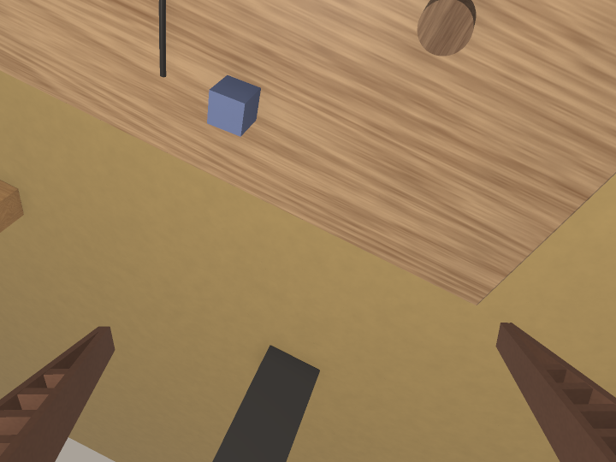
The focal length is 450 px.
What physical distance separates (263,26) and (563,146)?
25.0cm

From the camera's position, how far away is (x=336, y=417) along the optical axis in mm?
2077

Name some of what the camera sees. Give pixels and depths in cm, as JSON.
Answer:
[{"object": "cylinder", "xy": [446, 26], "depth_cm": 29.4}, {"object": "cube", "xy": [233, 105], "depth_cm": 37.6}]

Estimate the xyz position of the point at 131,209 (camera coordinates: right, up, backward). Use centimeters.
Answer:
(-63.4, 7.8, -161.2)

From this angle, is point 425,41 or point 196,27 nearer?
point 425,41

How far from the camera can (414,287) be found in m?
1.381

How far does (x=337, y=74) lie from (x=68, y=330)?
8.567 ft

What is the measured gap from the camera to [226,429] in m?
2.622

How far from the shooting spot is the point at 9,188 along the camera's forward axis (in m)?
1.758

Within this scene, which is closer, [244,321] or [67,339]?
[244,321]

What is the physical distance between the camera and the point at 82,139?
1469 millimetres

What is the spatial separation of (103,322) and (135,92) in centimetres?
210.8

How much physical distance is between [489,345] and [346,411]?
32.81 inches

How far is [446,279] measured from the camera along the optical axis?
1.515 feet

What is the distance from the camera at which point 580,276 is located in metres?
1.158

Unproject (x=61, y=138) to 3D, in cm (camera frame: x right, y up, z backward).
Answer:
(-82.3, 31.0, -149.9)

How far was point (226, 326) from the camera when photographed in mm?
1898

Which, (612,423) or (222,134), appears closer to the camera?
(612,423)
